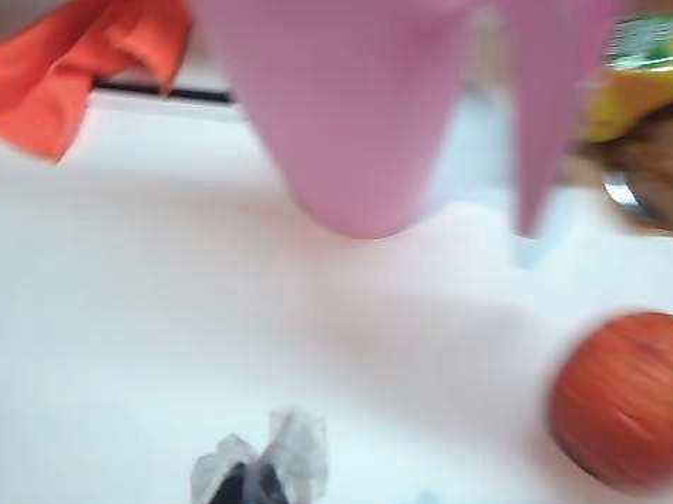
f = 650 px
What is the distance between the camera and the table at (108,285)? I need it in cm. Roughly 40.5 centimetres from the viewpoint.
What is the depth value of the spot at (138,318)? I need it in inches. I'd say 15.3 inches.
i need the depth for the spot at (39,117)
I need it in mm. The spot at (39,117) sits about 510 millimetres away.
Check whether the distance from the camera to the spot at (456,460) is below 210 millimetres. No
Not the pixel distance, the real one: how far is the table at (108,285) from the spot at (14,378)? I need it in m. Best guess: 0.074 metres.
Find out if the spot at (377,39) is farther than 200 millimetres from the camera Yes
